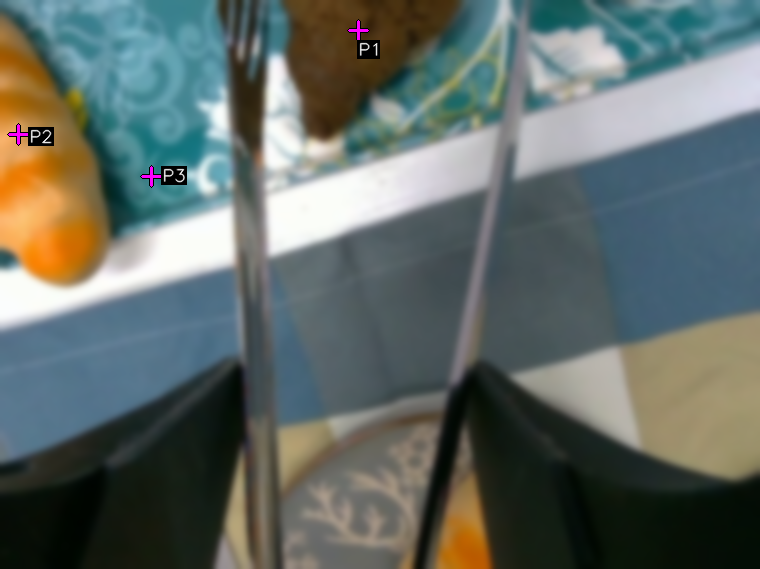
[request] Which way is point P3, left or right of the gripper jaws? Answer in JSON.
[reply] {"answer": "left"}
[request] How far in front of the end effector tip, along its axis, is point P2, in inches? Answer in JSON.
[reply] {"answer_in": 4.0}
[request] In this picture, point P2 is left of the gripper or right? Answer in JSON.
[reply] {"answer": "left"}
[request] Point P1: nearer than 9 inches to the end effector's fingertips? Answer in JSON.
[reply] {"answer": true}
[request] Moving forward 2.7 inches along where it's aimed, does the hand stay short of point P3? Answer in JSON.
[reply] {"answer": true}
